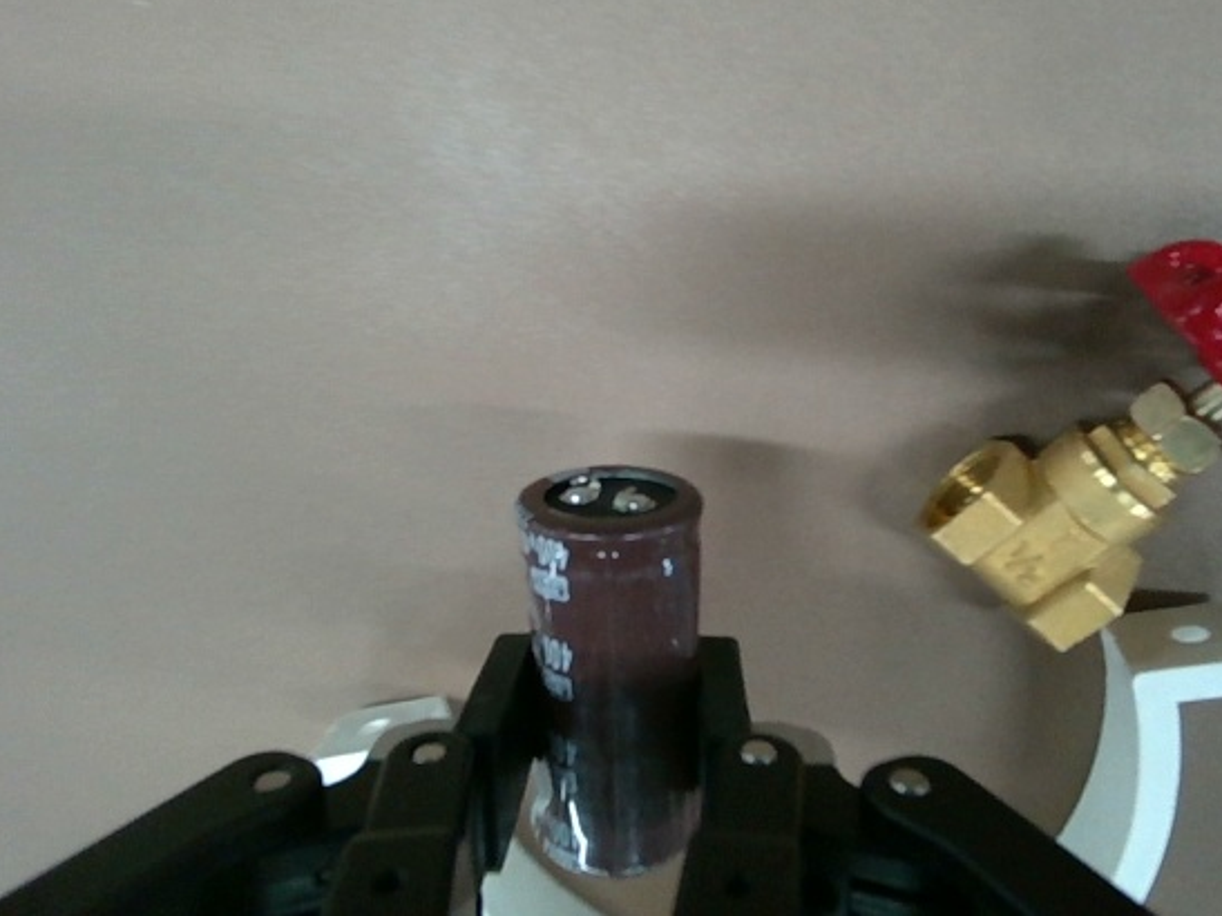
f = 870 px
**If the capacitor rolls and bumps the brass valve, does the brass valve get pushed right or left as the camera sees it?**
right

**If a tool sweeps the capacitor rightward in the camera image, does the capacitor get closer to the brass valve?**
yes

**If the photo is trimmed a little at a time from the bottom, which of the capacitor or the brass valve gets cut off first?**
the capacitor

